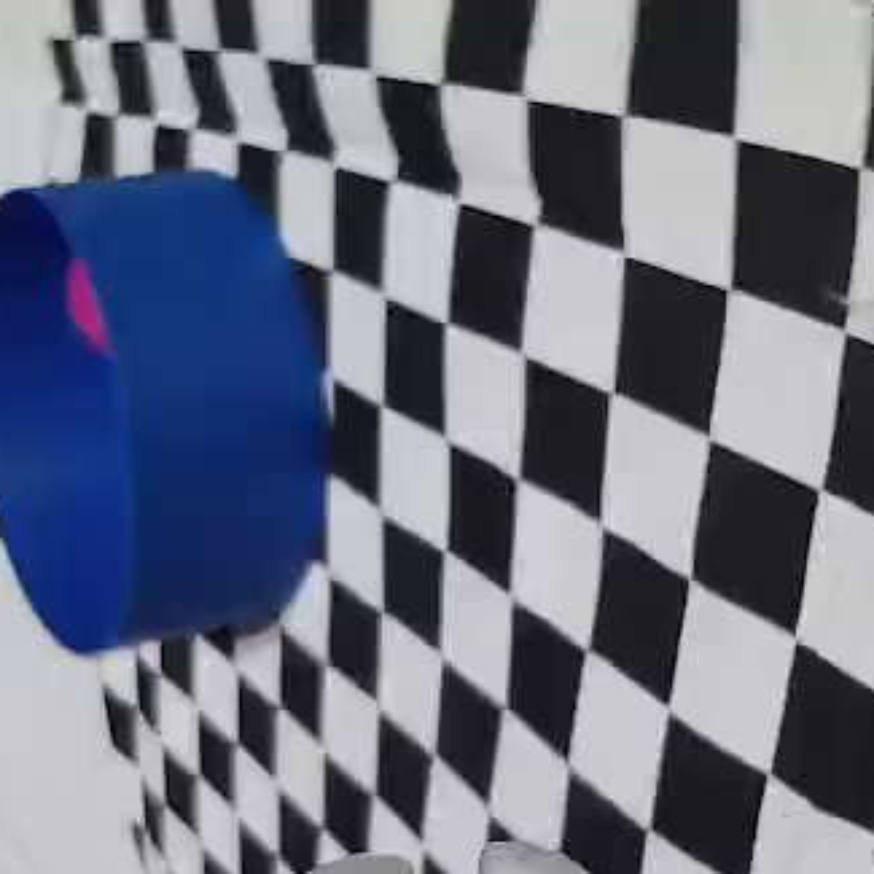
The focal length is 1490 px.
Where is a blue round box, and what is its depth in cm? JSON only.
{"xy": [154, 463], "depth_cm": 25.9}
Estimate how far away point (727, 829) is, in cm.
19.7
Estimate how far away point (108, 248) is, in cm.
25.9
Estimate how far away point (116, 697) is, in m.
0.411
